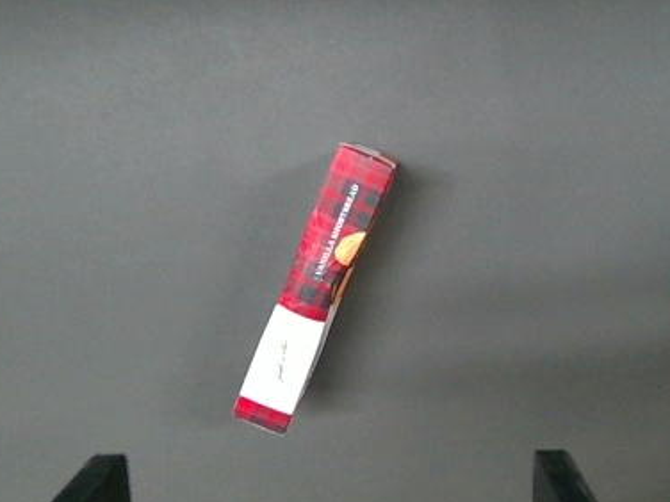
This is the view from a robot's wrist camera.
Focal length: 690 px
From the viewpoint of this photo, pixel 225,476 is 23.3 in away.
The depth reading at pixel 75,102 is 22.0 in.
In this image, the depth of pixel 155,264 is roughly 22.5 in.
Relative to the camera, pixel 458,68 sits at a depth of 20.8 in.
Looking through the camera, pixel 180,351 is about 22.9 in away.
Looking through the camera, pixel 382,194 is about 18.6 in away.
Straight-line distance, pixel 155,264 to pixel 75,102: 5.6 in.
